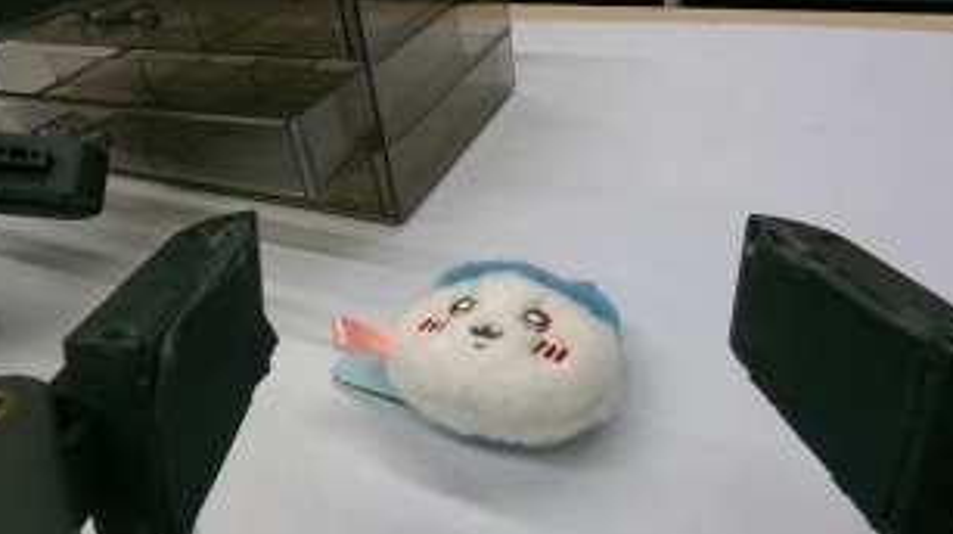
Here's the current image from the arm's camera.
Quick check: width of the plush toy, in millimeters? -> 73
